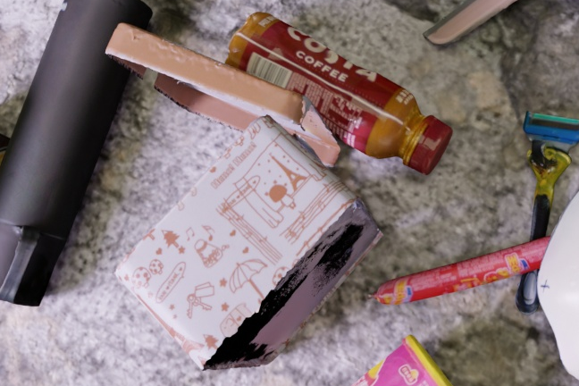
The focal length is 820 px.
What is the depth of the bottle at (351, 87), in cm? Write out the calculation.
Opposite edges: (232, 35), (444, 151)
Actual size ≈ 18.0 cm
Size in the image = √((444 − 232)² + (151 − 35)²) = 242 px
Distance = focal length × actual size / size in the image = 820 × 18.0 / 242 = 61.0 cm
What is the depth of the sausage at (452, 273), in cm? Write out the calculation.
Opposite edges: (375, 299), (545, 252)
Actual size ≈ 12.3 cm
Size in the image = √((545 − 375)² + (299 − 252)²) = 176 px
Distance = focal length × actual size / size in the image = 820 × 12.3 / 176 = 57.3 cm
